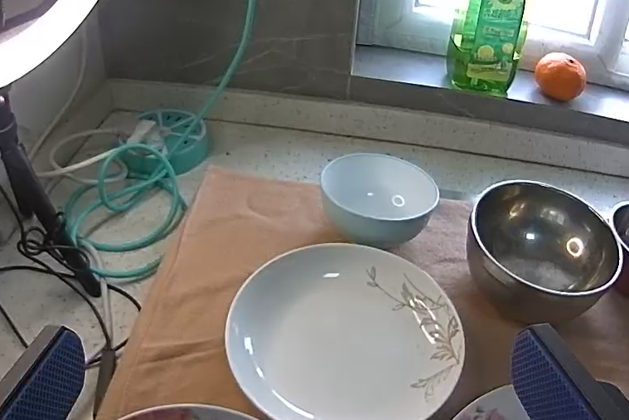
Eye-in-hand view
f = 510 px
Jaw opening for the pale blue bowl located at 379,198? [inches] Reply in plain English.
From the image, the width of the pale blue bowl located at 379,198 is estimated at 4.2 inches.
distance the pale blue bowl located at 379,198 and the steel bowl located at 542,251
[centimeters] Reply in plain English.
The estimated distance from the steel bowl located at 542,251 to the pale blue bowl located at 379,198 is 16.9 centimeters.
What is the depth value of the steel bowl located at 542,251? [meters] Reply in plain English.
The steel bowl located at 542,251 appears at a camera distance of 0.439 meters.
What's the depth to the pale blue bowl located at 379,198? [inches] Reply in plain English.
Measured from the camera, the pale blue bowl located at 379,198 is 19.6 inches away.
